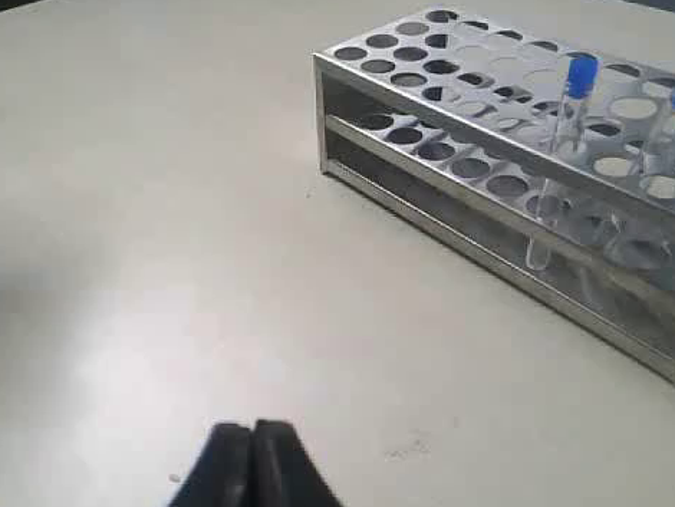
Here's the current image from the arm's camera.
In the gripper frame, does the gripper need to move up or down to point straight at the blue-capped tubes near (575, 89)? up
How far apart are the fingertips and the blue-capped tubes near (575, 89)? 281 mm
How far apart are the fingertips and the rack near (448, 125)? 301 mm
